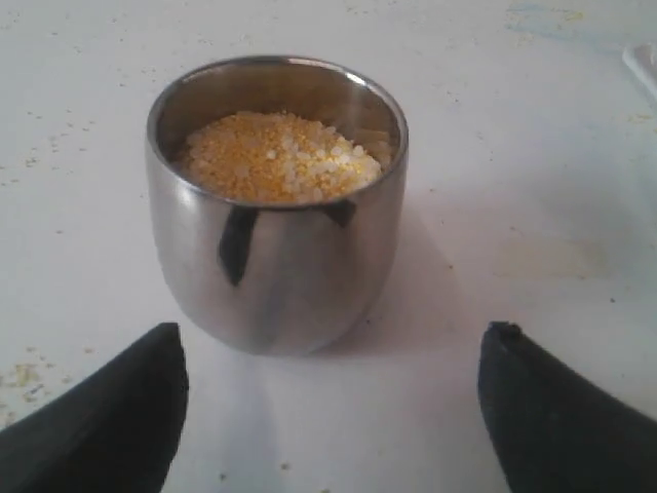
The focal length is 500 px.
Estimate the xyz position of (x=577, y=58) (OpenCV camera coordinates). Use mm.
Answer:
(161, -107, 329)

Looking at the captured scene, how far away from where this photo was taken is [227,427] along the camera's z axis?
0.486ft

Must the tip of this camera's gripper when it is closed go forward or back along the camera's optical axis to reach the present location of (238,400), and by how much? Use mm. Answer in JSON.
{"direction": "forward", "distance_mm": 34}

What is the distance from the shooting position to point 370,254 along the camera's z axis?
0.13 meters

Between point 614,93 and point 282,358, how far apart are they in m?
0.26

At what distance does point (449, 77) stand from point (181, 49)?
0.521 ft

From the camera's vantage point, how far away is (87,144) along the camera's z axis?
0.760ft

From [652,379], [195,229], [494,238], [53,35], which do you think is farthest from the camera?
[53,35]

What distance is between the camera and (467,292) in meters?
0.19

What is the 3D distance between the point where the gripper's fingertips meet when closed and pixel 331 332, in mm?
29

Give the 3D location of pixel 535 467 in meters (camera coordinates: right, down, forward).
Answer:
(0.037, 0.044, 0.092)

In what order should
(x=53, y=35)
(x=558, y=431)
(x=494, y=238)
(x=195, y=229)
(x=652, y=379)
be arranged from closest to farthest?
(x=558, y=431) → (x=195, y=229) → (x=652, y=379) → (x=494, y=238) → (x=53, y=35)

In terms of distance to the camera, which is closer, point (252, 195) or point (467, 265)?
point (252, 195)

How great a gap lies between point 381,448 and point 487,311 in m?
0.06

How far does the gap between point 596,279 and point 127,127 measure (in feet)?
0.70

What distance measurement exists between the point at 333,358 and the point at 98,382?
0.289 feet

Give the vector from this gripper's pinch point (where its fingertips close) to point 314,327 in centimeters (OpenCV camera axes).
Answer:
(-0.5, -0.3, 2.3)

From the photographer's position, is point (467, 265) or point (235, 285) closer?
point (235, 285)

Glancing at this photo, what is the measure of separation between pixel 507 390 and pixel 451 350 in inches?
2.72

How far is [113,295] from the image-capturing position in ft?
0.58

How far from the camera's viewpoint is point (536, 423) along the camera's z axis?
91 mm

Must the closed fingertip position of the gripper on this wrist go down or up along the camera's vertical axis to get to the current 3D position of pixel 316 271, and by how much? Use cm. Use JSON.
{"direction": "up", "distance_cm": 2.0}

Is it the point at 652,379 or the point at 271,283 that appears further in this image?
the point at 652,379

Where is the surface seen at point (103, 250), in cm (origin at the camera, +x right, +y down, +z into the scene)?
(-8.3, 1.0, 18.9)

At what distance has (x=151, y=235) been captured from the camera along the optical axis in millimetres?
196

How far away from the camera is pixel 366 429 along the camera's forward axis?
0.493 feet

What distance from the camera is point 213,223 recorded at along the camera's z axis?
11.5cm
